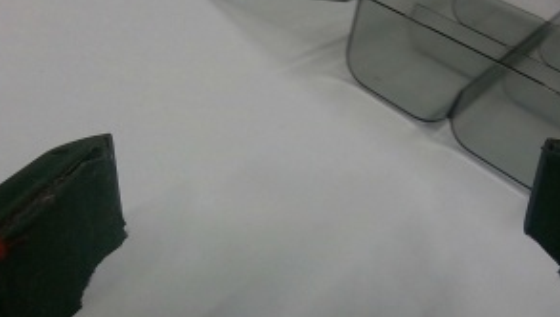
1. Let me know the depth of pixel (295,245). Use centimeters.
14.0
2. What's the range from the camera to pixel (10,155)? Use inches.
6.0
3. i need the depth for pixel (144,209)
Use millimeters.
143
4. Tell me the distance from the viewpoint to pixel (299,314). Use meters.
0.124
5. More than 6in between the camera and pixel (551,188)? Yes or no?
No
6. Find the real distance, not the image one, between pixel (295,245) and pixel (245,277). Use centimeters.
2.0
